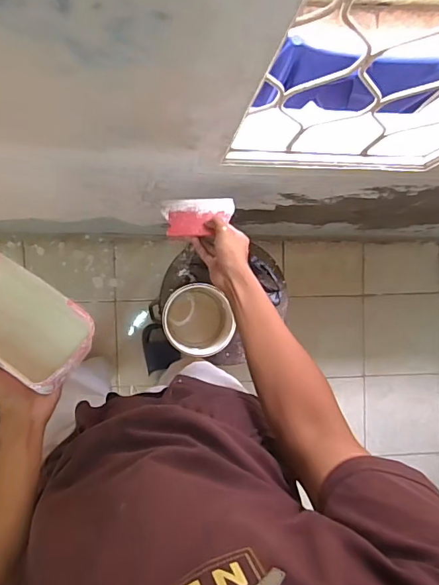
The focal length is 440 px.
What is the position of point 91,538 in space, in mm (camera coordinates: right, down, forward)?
(-98, 189, 323)

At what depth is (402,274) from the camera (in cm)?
164.5

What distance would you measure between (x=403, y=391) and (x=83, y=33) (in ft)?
5.120

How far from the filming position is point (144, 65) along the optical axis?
18.75 inches

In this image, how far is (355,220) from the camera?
4.553 feet

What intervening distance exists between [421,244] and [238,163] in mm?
1081

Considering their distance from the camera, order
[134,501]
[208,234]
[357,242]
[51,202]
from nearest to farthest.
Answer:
[134,501]
[208,234]
[51,202]
[357,242]

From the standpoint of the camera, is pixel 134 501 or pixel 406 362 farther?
pixel 406 362

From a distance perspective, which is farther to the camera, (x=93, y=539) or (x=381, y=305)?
(x=381, y=305)

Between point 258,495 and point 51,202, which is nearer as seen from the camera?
point 258,495

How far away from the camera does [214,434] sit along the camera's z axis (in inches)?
18.66

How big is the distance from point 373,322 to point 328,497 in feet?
4.513

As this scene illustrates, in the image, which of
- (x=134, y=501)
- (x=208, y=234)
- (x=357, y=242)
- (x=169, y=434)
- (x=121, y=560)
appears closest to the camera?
(x=121, y=560)

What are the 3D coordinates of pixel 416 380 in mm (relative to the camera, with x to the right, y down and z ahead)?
(725, 329, 1644)

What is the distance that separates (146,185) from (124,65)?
1.490 feet

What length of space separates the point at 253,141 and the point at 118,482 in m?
0.600

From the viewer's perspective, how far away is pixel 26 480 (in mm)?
479

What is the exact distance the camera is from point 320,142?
812 mm

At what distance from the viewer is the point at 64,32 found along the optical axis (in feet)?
1.374

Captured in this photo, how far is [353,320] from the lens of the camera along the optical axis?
166.0cm

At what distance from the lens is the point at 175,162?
31.22 inches

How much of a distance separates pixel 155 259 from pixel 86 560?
1.272 m

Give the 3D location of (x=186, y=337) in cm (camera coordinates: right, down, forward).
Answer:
(-8.1, 11.3, 107.9)
